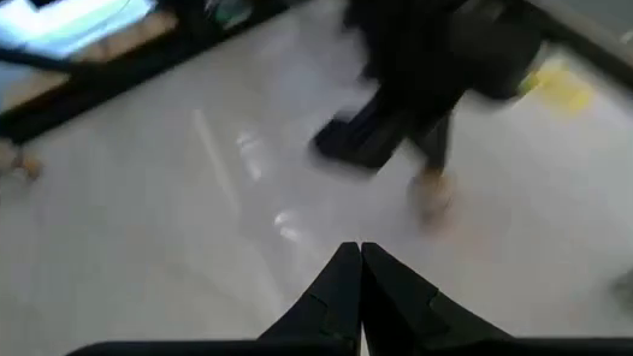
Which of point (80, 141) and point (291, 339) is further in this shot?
point (80, 141)

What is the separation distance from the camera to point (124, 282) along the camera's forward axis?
1.380 ft

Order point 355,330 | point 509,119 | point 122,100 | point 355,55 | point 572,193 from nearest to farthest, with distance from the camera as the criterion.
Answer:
point 355,330 < point 572,193 < point 509,119 < point 355,55 < point 122,100

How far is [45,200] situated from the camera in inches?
20.52

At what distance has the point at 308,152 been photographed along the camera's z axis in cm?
45.5

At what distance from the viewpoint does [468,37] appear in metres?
0.227

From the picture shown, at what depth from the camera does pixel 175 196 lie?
0.468 m

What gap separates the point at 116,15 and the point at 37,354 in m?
0.592

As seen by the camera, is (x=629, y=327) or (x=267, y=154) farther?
(x=267, y=154)

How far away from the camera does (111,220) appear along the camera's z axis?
47.2 cm

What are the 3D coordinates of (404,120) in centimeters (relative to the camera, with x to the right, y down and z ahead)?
(5.9, -3.8, 26.2)

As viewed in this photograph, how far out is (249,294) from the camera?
377mm

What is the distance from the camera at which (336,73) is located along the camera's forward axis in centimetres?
51.5

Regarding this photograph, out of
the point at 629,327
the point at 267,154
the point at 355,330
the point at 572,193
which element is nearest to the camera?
the point at 355,330

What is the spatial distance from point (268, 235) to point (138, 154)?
0.236 metres

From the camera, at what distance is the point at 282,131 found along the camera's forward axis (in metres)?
0.483

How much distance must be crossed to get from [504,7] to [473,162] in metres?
0.195

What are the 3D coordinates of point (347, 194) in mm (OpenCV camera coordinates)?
(33, 17, 412)

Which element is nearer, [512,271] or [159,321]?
[512,271]

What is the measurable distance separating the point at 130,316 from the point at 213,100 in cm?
29.4

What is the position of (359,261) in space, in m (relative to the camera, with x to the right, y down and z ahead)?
(0.010, 0.019, 0.090)

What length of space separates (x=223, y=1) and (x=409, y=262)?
49.2cm

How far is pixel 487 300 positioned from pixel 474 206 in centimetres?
9.0
